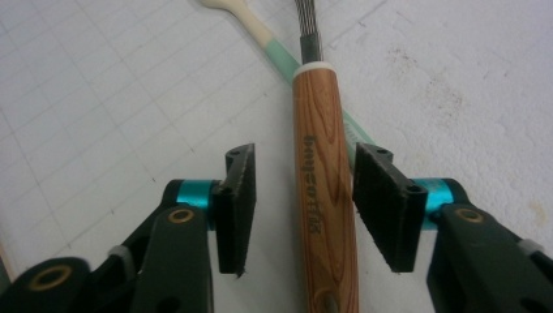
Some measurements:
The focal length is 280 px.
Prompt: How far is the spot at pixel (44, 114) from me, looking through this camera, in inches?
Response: ~6.3 inches

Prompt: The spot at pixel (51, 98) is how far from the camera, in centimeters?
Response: ~16.4 centimeters

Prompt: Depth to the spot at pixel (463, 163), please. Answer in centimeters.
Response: ~12.9 centimeters

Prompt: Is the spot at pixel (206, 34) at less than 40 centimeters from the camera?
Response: Yes

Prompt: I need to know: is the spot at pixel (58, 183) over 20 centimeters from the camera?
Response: No

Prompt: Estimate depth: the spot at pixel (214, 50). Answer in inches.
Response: ~6.5 inches

